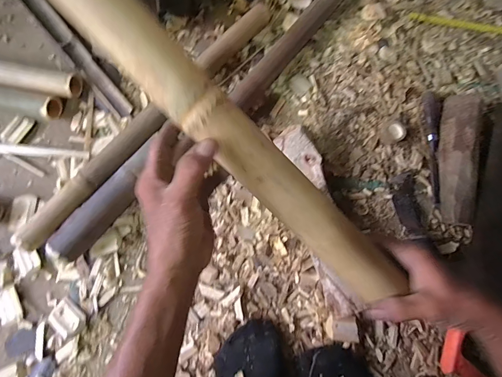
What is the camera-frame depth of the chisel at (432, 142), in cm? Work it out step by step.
Edges: (434, 92), (434, 201)
Actual size parallel to the image plane ≈ 22.2 cm
Apparent size = 201 − 92 = 109 px
Focal length ≈ 310 px
Depth = focal length × actual size ÷ apparent size = 310 × 22.2 ÷ 109 = 63.1 cm
